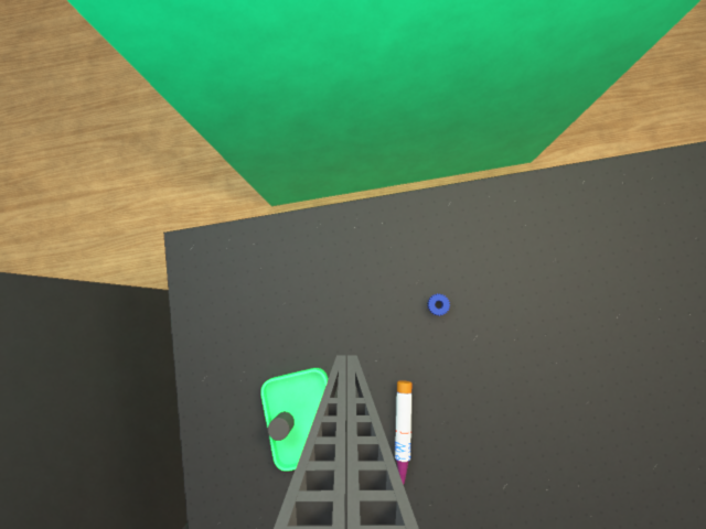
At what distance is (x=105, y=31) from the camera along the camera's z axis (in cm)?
45.0

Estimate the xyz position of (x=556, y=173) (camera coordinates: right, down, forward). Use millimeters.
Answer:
(271, -121, 480)

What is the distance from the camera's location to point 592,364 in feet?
1.465

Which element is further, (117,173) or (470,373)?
(117,173)

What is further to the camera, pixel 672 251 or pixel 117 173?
pixel 117 173

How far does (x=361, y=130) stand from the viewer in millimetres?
792

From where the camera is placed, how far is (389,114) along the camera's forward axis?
2.438 feet

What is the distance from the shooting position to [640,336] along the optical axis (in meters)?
0.447

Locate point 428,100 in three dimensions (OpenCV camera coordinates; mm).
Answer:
(150, -325, 716)

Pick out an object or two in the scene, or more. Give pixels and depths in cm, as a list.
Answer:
- gear (442, 301): 45.6 cm
- tray (299, 403): 45.9 cm
- marker (403, 427): 43.4 cm
- cylinder (280, 425): 42.7 cm

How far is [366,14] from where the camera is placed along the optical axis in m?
0.487

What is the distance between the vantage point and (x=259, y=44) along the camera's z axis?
509 millimetres

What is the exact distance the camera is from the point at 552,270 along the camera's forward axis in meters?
0.464

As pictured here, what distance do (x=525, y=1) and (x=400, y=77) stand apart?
206 millimetres

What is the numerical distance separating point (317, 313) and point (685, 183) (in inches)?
19.98

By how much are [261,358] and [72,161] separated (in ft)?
4.166

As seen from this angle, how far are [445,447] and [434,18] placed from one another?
1.897ft

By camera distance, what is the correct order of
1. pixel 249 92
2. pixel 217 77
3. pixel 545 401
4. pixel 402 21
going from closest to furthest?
pixel 545 401
pixel 402 21
pixel 217 77
pixel 249 92
